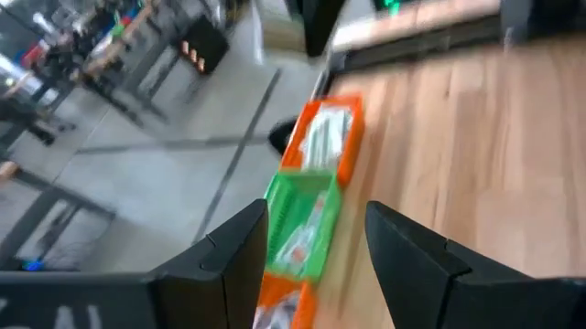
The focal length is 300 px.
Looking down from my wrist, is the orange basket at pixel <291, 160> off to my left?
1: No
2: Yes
2: Yes

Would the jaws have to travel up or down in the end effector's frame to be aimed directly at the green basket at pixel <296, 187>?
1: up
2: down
2: down

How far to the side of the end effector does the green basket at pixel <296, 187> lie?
9 mm left

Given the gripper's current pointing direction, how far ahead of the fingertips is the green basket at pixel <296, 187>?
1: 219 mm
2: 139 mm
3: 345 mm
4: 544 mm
3: 345 mm

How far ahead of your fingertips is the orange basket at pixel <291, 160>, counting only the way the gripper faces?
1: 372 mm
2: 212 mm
1: 372 mm

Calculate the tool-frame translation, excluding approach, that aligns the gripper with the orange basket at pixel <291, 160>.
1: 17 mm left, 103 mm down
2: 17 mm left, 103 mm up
1: 17 mm left, 103 mm down

